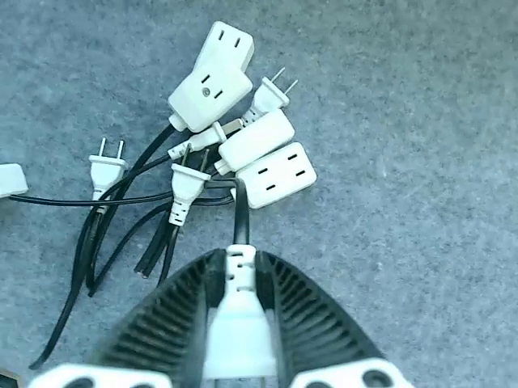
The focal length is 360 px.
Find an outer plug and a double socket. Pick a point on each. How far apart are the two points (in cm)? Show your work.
Outer plug: at (106, 166), depth ≈ 23.6 cm
Double socket: at (279, 173), depth ≈ 23.9 cm
Offset in the image plane ≈ 11.2 cm
Depth offset = 23.9 - 23.6 = 0.3 cm
Straight-line distance = √(offset in the image plane² + depth offset²) = √(11.2² + 0.3²) = 11.2 cm
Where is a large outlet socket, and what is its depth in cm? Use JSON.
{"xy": [212, 68], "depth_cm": 22.9}
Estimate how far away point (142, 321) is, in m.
0.090
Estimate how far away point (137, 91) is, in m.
0.264
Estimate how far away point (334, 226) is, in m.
0.256
